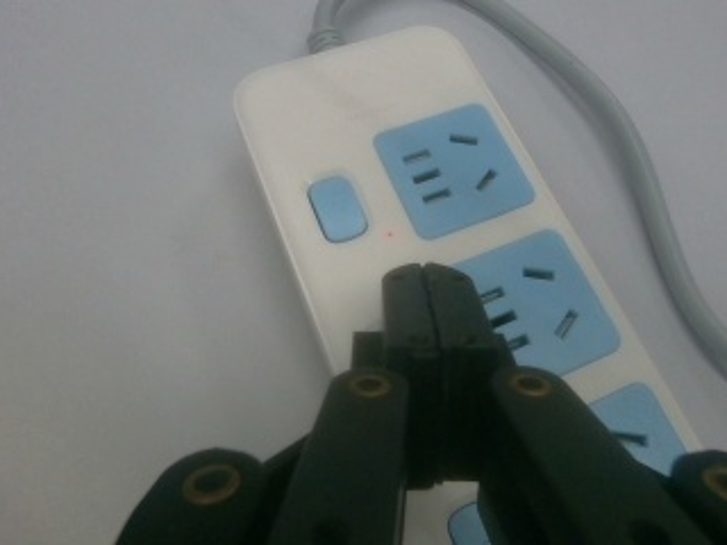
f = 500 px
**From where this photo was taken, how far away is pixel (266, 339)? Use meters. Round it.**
Estimated at 0.14m.

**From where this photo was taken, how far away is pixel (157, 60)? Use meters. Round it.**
Estimated at 0.18m.

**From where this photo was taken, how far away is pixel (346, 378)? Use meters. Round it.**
Estimated at 0.07m.

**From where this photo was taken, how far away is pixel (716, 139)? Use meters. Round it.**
Estimated at 0.17m.

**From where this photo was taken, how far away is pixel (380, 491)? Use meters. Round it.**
Estimated at 0.05m.

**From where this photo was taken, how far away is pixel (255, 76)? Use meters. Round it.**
Estimated at 0.14m.

